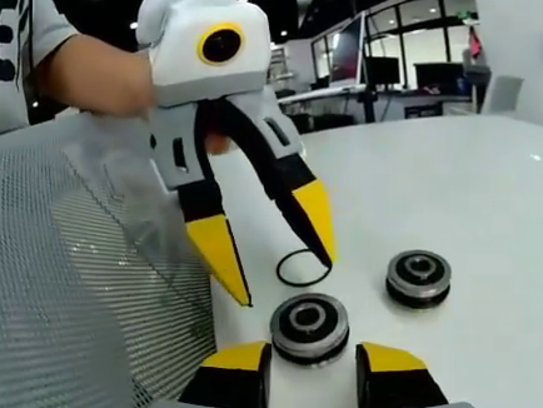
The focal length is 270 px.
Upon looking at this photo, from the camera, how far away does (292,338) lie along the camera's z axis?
0.118 meters

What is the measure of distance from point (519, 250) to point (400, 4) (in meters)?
4.330

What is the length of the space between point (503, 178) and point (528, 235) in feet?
0.510

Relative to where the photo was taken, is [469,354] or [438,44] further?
[438,44]

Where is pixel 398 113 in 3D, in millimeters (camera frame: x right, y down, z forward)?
(1006, -753, 1883)

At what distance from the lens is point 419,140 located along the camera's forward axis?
476 mm

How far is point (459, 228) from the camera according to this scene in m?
0.192

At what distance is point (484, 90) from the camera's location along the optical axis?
1.633 metres

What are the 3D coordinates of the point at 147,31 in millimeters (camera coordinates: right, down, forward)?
(-80, -102, 122)

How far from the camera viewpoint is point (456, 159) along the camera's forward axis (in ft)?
1.148

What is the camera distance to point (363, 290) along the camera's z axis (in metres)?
0.159

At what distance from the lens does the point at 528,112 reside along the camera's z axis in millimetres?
1338

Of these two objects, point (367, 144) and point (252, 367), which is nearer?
point (252, 367)

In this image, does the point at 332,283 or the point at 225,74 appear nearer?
the point at 225,74

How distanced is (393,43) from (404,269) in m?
4.499

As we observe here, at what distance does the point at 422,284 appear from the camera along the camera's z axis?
12.8cm

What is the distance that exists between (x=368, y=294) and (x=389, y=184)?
0.187 metres
